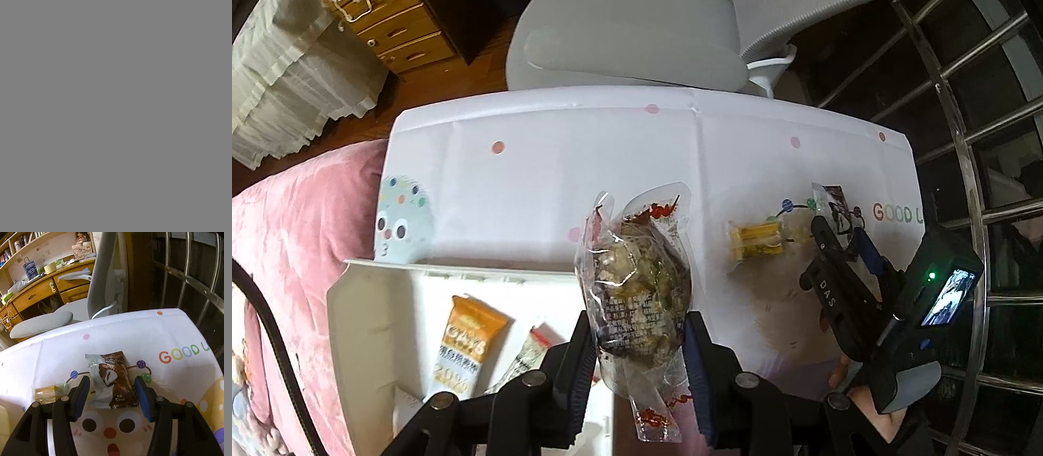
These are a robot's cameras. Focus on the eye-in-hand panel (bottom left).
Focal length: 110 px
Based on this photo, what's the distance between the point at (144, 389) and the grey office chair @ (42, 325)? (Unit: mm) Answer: 263 millimetres
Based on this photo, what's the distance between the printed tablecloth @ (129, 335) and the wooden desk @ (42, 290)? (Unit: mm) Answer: 848 millimetres
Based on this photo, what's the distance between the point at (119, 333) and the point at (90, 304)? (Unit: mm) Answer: 169 millimetres
